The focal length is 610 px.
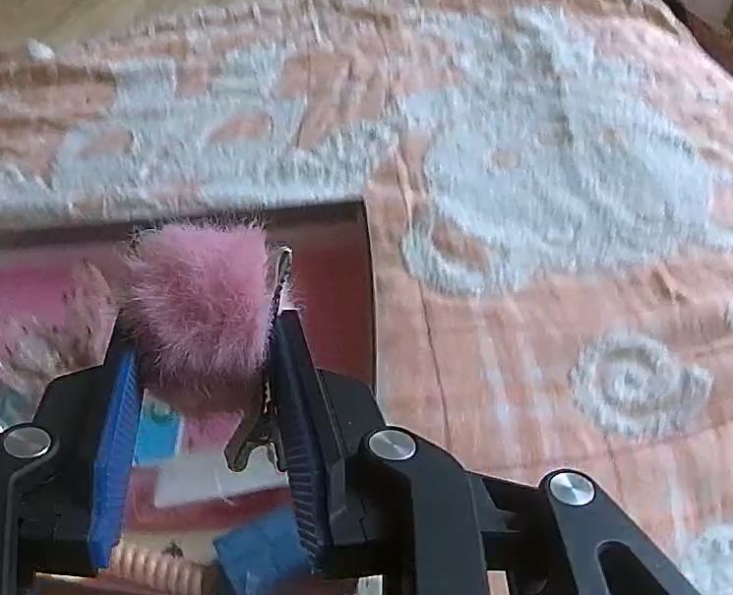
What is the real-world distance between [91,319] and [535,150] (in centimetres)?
31.8

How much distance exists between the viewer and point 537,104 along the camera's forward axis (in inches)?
18.00

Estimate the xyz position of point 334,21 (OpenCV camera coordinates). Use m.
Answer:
(-0.026, -0.288, 0.590)

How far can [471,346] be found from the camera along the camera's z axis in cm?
31.9

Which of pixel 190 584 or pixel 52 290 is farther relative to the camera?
pixel 52 290

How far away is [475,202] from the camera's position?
393mm

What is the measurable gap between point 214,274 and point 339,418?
0.036 meters

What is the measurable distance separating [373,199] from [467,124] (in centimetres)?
11.2

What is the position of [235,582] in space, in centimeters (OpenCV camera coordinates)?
(-4.5, 11.8, 22.4)

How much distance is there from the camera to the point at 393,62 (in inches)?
20.70

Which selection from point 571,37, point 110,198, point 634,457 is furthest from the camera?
point 571,37

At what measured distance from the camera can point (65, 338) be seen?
0.305 m

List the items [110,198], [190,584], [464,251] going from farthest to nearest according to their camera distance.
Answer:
[110,198] → [464,251] → [190,584]

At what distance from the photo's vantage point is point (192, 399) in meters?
0.110

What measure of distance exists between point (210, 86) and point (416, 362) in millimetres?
366

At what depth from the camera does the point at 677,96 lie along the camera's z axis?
17.30 inches

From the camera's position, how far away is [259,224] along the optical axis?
36.3 cm

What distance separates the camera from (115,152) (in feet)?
1.570

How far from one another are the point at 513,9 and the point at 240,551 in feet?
1.811

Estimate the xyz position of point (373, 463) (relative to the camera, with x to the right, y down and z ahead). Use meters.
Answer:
(0.002, 0.023, 0.081)

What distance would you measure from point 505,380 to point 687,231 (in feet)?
0.527

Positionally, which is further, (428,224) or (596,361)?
(428,224)

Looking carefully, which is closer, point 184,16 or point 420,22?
point 420,22
